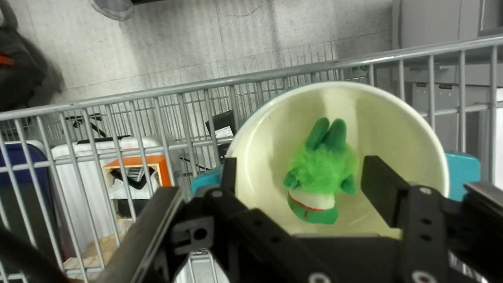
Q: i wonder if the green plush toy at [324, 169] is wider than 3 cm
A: yes
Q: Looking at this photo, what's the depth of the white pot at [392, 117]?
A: About 17.5 cm.
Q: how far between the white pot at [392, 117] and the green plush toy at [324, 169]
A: About 5.2 cm apart.
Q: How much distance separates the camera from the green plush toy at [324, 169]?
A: 18.9 cm from the camera.
